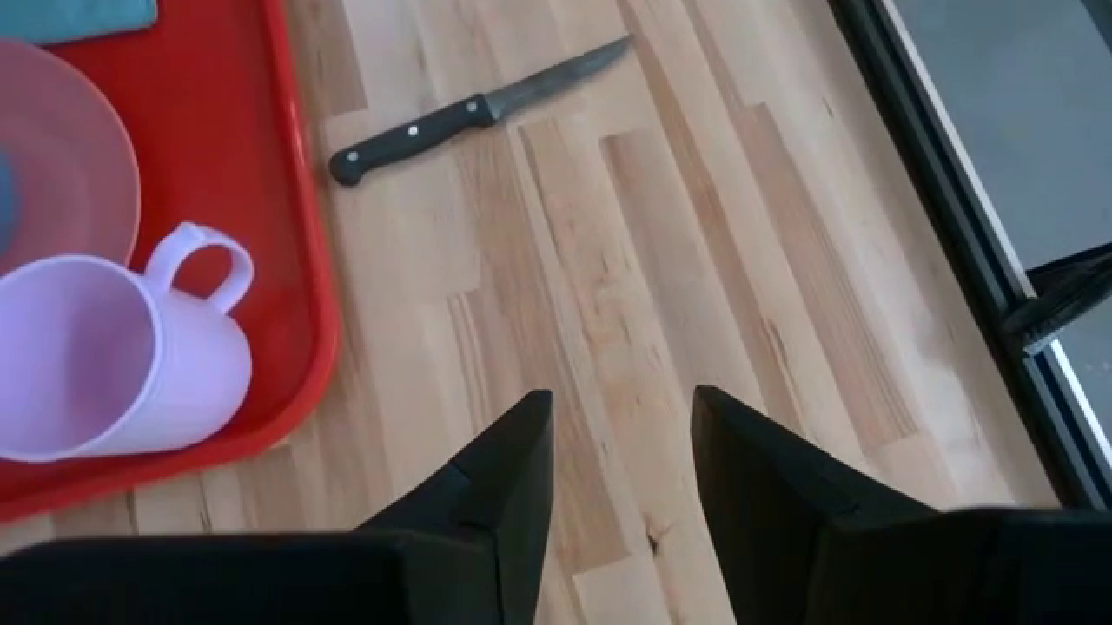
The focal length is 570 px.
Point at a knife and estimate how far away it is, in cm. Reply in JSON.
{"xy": [480, 110], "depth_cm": 35.1}
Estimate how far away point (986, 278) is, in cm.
32.8
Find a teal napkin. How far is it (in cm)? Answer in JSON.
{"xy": [47, 28], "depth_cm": 35.9}
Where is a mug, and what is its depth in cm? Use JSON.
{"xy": [125, 353], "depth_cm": 29.5}
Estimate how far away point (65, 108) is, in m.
0.339
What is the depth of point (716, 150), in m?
0.360
